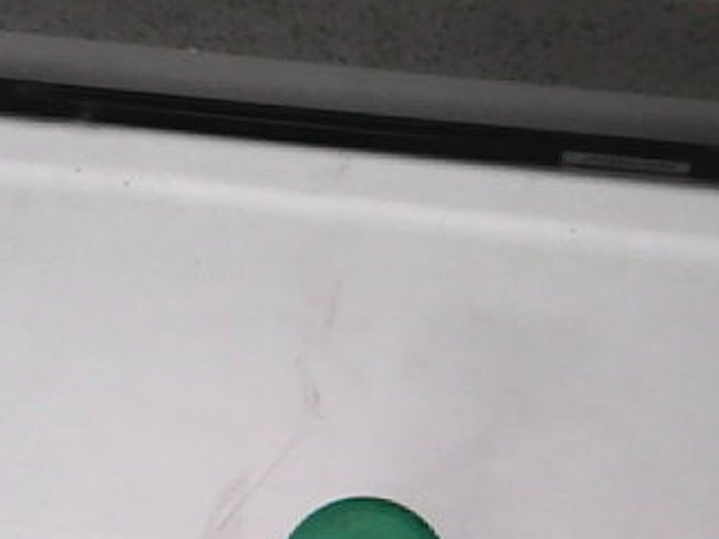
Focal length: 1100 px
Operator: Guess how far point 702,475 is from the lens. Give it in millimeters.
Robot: Looks like 306 mm.
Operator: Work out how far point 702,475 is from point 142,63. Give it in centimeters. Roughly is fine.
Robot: About 21 cm.
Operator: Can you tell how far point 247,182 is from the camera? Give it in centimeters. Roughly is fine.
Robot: Somewhere near 36 cm.
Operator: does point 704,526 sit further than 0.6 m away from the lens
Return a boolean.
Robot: False
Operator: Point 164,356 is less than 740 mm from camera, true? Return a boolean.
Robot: True
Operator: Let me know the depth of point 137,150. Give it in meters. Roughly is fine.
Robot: Approximately 0.37 m.
